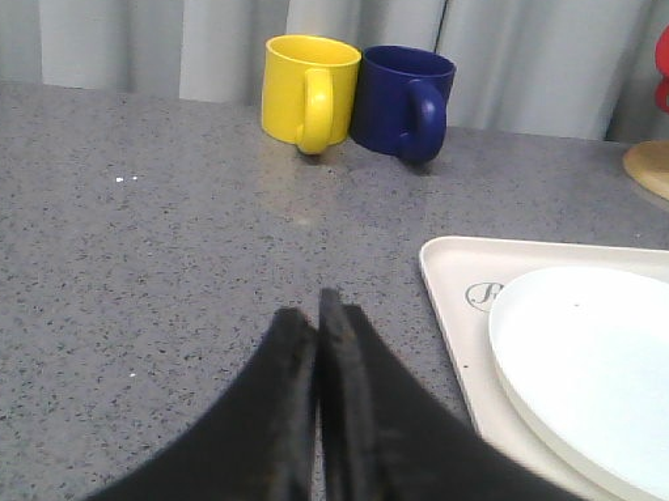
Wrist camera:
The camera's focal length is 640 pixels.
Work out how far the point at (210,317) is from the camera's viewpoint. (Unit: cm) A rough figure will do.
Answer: 37 centimeters
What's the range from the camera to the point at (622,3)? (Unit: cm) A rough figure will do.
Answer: 62 centimeters
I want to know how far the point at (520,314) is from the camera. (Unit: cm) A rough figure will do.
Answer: 41 centimeters
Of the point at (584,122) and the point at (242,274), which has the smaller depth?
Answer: the point at (242,274)
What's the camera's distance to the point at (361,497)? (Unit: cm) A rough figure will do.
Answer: 8 centimeters
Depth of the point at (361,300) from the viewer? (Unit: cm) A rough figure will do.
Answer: 41 centimeters
